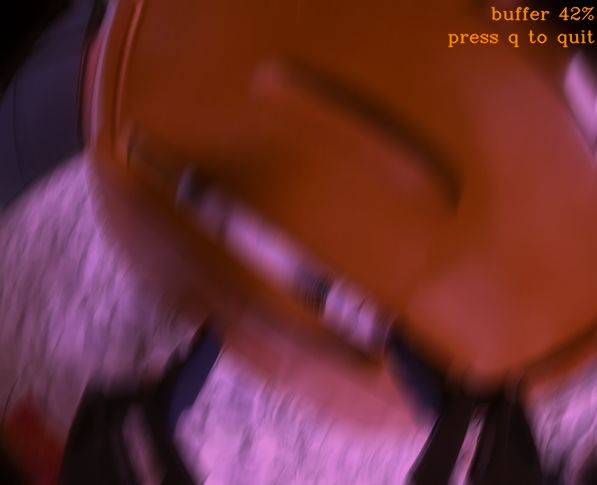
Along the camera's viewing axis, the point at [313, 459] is 23.7cm out.
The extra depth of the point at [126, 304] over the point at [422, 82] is 21.9cm.
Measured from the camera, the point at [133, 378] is 24.4cm away.
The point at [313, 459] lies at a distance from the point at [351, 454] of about 6.2cm.
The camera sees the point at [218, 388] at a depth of 25.4cm.
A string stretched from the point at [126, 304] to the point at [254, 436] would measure 28.0cm.
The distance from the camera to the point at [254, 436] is 23.3cm.
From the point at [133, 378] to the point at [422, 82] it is 44.0cm.
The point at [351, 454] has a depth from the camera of 25.2cm.
